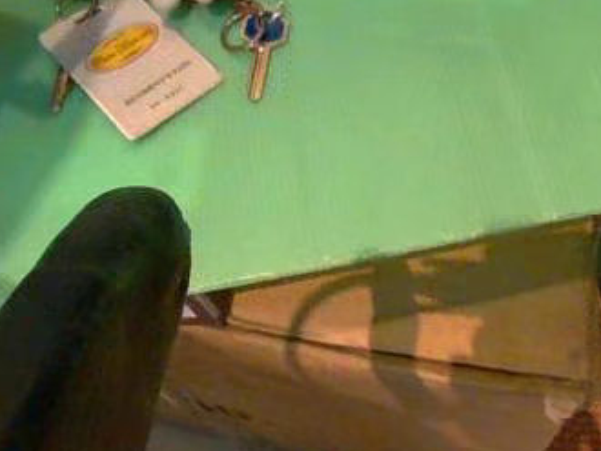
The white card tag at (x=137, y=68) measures 48 mm across.
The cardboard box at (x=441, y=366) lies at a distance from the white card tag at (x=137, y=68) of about 187 mm.
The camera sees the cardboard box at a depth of 302 mm.
